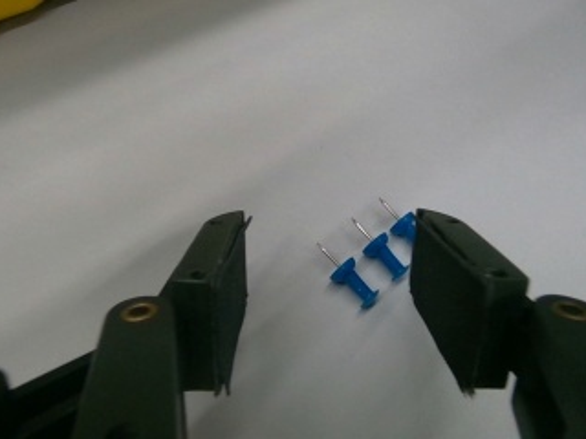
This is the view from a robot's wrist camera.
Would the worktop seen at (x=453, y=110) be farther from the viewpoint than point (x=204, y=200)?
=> yes
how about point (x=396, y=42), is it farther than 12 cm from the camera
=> yes
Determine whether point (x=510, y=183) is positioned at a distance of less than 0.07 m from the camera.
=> no
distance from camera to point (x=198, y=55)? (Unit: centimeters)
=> about 16.7 cm
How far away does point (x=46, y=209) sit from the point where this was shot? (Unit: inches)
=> about 5.0 in
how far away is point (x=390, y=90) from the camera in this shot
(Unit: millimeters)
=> about 162 mm
